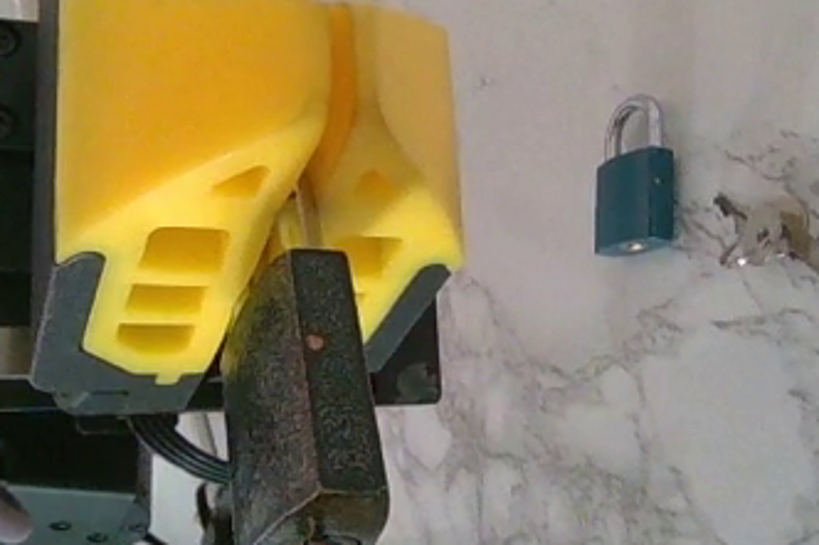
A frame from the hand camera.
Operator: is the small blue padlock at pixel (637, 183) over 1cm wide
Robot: Yes.
